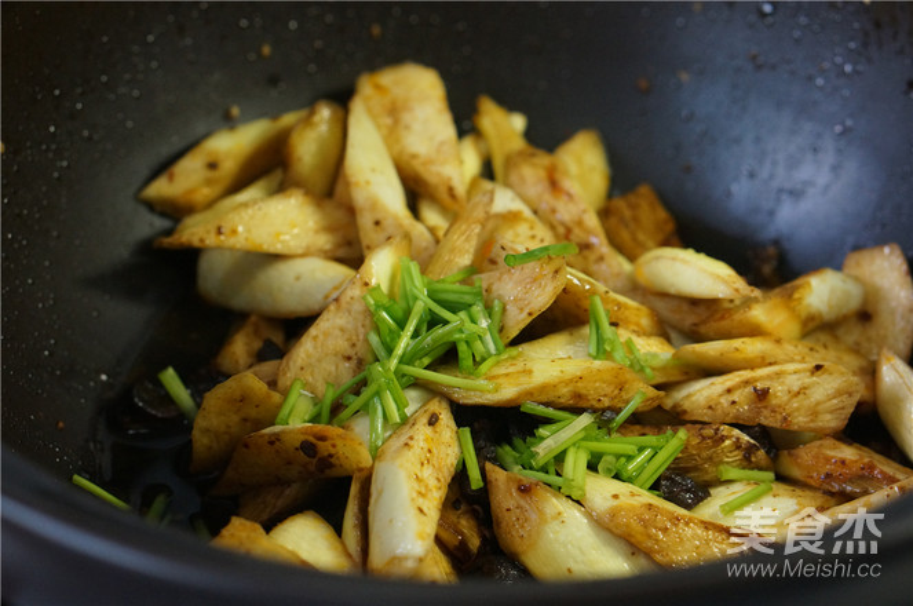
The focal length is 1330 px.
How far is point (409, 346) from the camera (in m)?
0.343
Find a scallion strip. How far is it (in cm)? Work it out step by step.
Location: (448, 379)
Endpoints: (397, 368), (495, 389)
Apparent size = √((495 − 397)² + (389 − 368)²) = 100 px
Physical size ≈ 2.5 cm
Distance = focal length × physical size / apparent size = 1330 × 2.5 / 100 = 33.2 cm
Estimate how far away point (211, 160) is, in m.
0.422
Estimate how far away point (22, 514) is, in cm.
25.4
